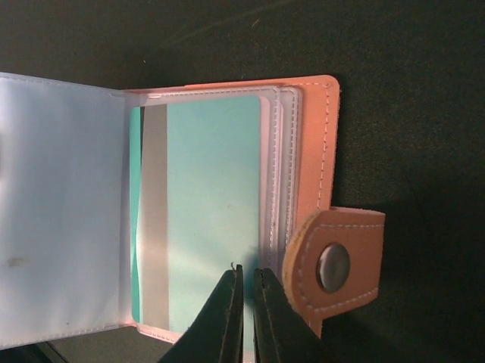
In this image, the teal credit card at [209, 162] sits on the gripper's left.
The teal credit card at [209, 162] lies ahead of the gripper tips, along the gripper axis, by 2.3 cm.
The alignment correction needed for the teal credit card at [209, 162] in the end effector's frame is 1.3 cm left and 3.3 cm up.
